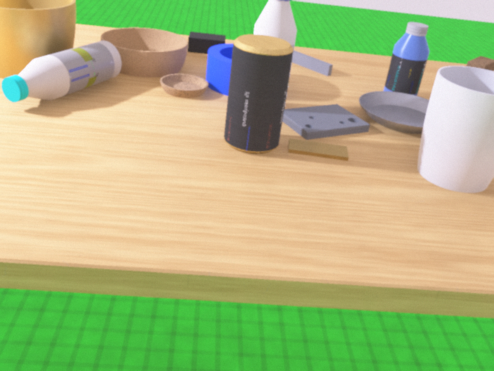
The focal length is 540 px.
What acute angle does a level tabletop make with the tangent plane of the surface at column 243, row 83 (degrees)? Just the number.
90

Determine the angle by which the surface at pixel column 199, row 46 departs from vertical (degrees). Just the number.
0

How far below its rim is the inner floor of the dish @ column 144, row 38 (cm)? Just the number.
3.6

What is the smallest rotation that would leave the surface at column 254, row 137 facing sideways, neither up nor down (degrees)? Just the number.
0

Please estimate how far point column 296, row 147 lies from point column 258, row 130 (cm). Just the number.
6.1

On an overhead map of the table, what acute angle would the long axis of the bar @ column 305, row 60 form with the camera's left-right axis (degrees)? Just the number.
46

